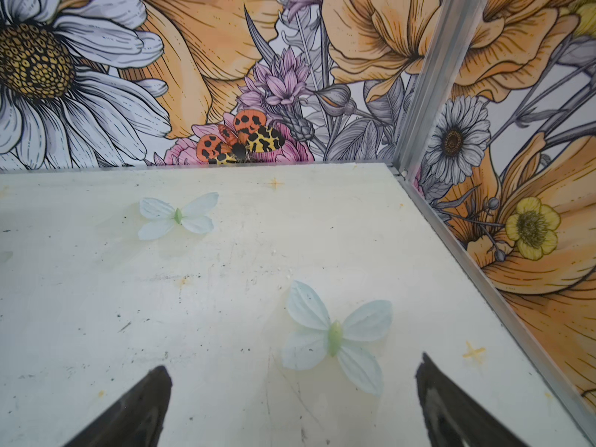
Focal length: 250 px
camera depth of the point at (x=312, y=173)	41.7 cm
the point at (x=75, y=276) camera distance	25.1 cm
dist the point at (x=312, y=173) to the point at (x=525, y=325)	33.5 cm
farther object (the point at (x=525, y=325) | the point at (x=207, y=54))	the point at (x=207, y=54)
viewer distance to the point at (x=551, y=40)	26.5 cm
